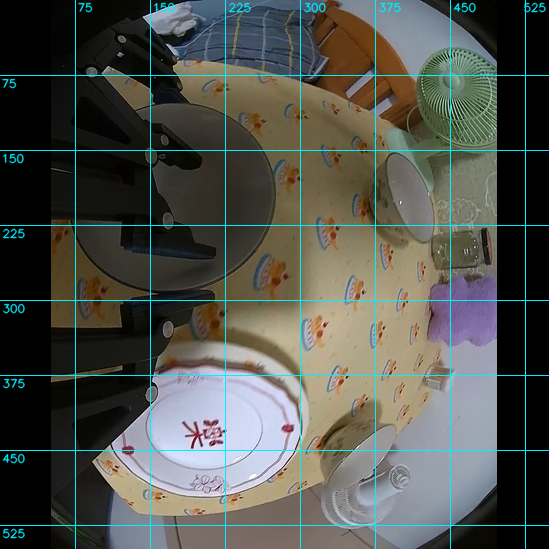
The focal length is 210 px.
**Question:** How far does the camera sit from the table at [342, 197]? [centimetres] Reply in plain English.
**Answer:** About 24.9 cm.

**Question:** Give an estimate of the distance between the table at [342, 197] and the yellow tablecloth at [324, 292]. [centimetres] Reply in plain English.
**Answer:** The distance is about 12.6 cm.

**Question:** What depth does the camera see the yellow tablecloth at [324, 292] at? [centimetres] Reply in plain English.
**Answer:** Estimated at 23.2 cm.

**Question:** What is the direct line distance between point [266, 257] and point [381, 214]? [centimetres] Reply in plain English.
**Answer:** My estimate is 15.3 cm.

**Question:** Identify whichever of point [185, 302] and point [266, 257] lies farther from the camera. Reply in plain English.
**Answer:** I'd go with point [266, 257].

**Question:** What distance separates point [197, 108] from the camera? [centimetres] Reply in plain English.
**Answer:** Somewhere near 10.6 cm.

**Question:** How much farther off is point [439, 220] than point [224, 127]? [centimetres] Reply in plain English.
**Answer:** by 24.6 cm

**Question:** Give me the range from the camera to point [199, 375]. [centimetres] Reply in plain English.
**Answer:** Looks like 13.5 cm.

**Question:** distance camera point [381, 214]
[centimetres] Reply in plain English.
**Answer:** Point [381, 214] sits about 22.3 cm away.

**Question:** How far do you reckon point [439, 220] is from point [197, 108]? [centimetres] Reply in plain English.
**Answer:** I get 53.9 cm.

